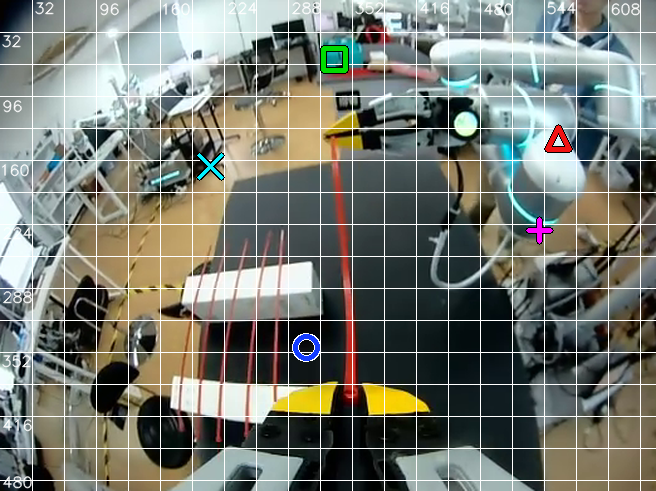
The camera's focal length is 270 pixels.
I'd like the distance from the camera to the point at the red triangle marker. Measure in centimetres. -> 24 cm
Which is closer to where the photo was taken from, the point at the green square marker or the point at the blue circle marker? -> The point at the blue circle marker
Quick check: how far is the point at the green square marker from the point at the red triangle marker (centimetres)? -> 173 cm
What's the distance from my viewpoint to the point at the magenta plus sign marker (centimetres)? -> 32 cm
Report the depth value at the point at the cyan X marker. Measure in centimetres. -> 251 cm
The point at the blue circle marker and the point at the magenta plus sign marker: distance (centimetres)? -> 47 cm
